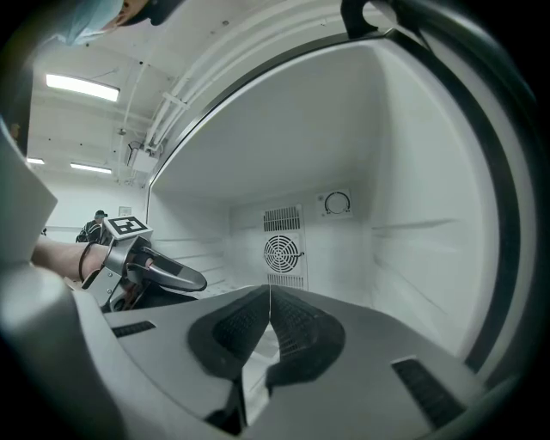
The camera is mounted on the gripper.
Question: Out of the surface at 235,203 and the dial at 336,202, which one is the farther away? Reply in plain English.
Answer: The more distant is the surface at 235,203.

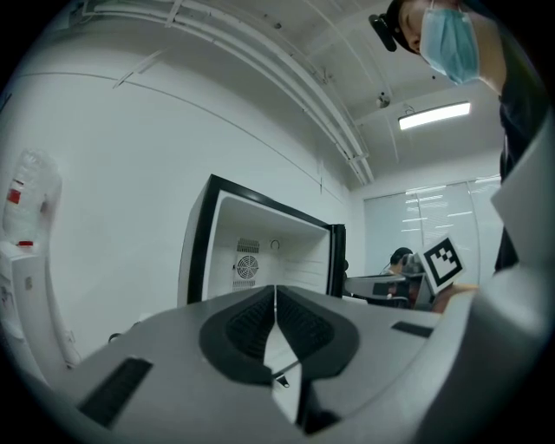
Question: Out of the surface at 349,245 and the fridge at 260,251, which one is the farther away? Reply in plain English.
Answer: The more distant is the surface at 349,245.

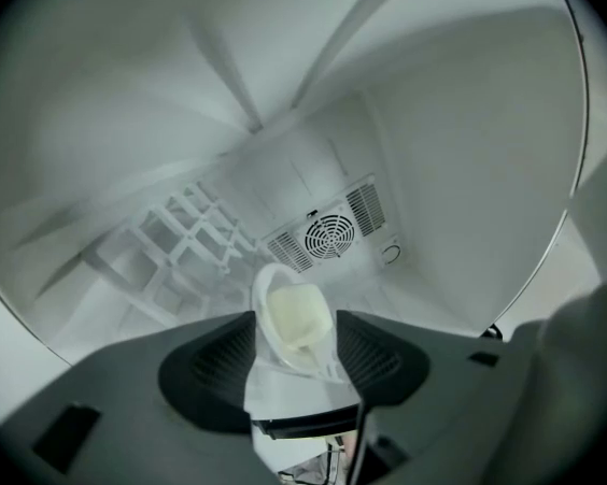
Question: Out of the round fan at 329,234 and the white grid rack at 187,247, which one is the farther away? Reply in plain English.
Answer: The more distant is the round fan.

